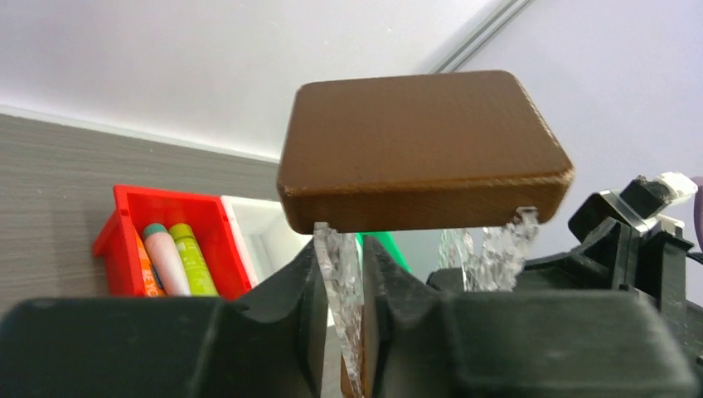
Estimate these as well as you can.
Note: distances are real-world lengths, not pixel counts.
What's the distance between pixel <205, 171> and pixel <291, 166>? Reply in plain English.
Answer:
distance from pixel <205, 171> to pixel <291, 166> is roughly 52.5 cm
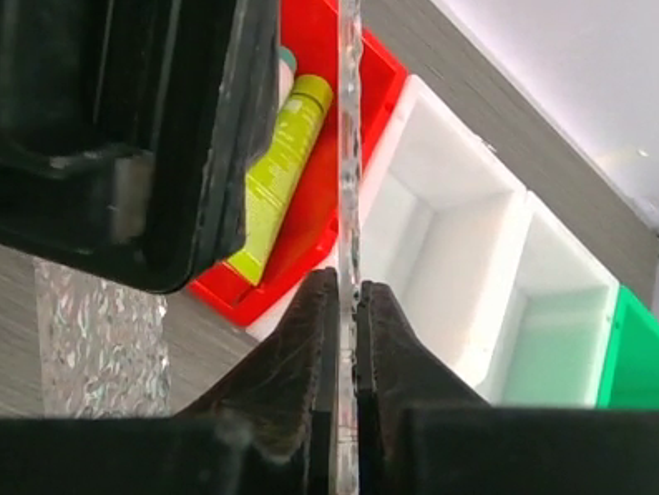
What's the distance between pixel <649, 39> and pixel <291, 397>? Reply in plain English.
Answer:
distance from pixel <649, 39> to pixel <291, 397> is roughly 59.2 cm
